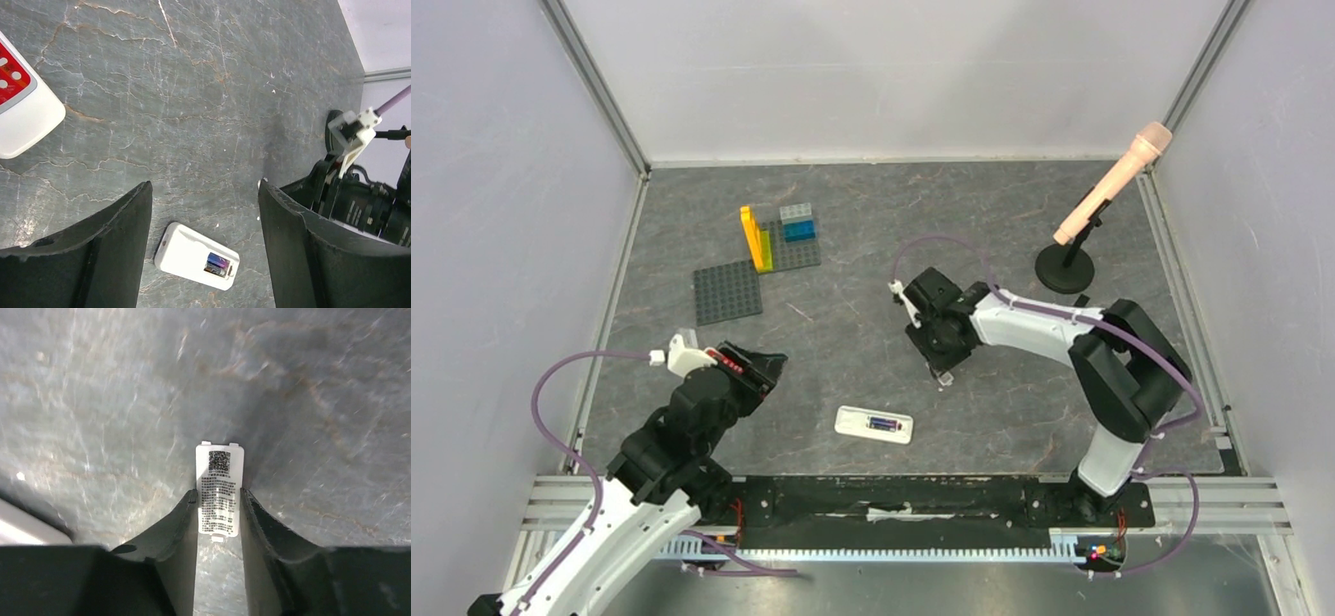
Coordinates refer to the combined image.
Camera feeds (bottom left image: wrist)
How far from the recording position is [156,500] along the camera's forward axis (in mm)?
163

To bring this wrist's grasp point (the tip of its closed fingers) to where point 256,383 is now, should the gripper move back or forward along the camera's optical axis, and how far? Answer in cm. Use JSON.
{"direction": "back", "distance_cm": 3.0}

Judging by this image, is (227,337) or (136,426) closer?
(227,337)

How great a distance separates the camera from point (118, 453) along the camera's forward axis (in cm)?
14.6

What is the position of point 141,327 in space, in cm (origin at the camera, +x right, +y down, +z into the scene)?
(-2.5, -5.3, 11.1)

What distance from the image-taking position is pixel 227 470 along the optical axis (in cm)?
14.4

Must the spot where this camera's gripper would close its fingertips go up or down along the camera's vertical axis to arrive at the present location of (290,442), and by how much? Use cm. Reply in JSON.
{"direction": "up", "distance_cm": 2.7}

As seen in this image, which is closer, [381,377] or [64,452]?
[381,377]

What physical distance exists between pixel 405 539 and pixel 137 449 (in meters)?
0.169

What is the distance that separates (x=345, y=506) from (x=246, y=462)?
66 millimetres

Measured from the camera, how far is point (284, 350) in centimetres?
11.0

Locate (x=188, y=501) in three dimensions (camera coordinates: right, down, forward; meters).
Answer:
(-0.007, 0.017, 0.122)

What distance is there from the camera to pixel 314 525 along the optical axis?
6.46 inches

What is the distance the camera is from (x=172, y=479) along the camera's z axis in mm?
153

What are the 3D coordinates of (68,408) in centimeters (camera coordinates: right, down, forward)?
(-6.4, -2.5, 13.4)

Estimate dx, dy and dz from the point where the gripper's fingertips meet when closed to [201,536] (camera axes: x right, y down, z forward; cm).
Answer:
(-1.0, 3.0, 2.7)

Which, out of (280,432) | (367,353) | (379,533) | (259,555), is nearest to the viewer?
(259,555)

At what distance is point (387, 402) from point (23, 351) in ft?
0.523

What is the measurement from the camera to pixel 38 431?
14.3 cm

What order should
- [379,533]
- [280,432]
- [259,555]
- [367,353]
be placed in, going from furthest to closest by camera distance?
[379,533], [280,432], [367,353], [259,555]

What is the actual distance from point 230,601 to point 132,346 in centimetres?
19.5

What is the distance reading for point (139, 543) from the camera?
0.079 metres

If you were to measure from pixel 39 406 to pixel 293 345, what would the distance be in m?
0.118

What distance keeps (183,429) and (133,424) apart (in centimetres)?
2.4

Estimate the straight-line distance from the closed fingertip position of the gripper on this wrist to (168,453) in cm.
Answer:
3.5

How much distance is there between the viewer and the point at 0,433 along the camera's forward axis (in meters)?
0.146

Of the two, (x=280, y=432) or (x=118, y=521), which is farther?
(x=118, y=521)
